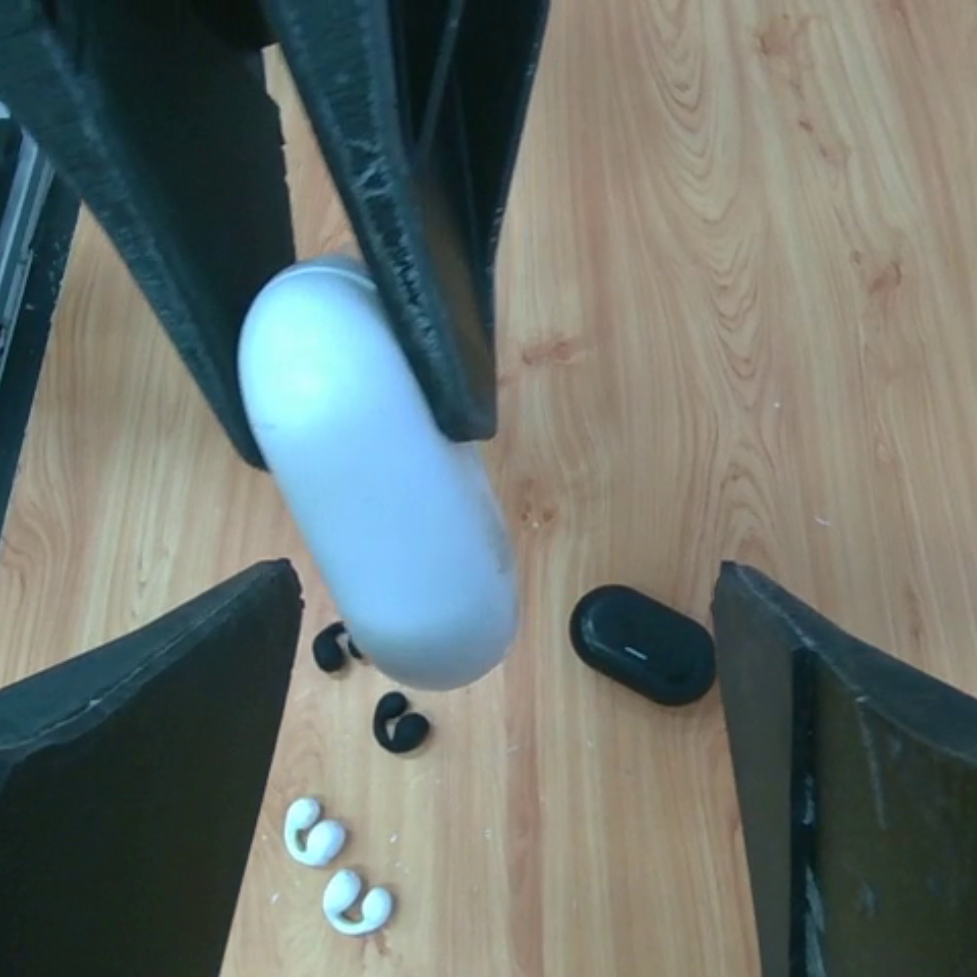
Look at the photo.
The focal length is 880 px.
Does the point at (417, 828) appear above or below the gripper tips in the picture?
below

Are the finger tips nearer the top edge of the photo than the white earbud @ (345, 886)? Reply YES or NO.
YES

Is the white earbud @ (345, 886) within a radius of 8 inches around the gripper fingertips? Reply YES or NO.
NO

